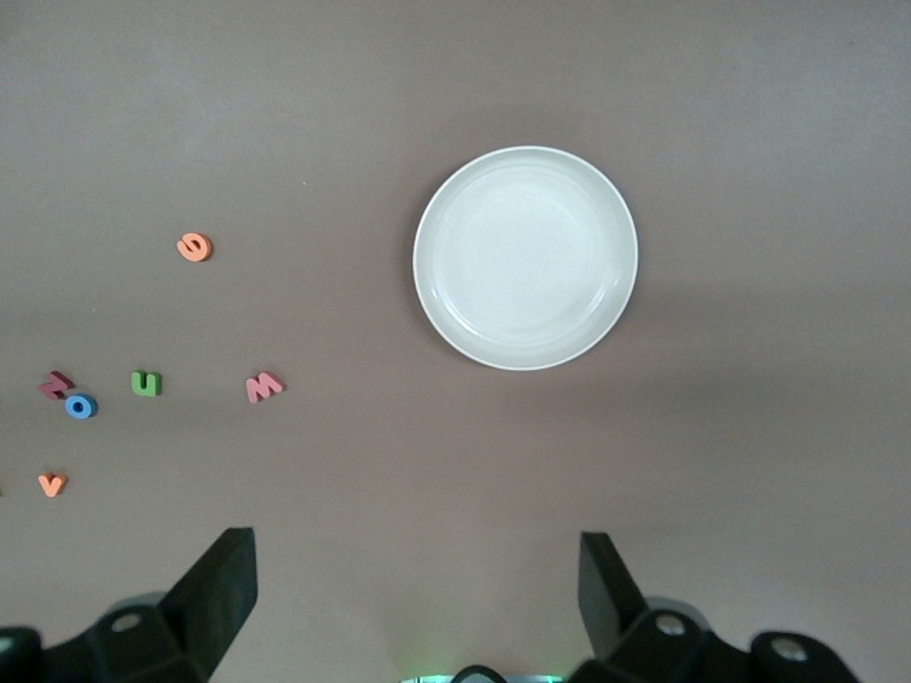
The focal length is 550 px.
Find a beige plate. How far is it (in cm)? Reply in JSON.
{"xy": [524, 259], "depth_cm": 50.4}
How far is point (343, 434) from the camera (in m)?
0.56
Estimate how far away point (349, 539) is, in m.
0.59
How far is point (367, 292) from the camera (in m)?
0.52
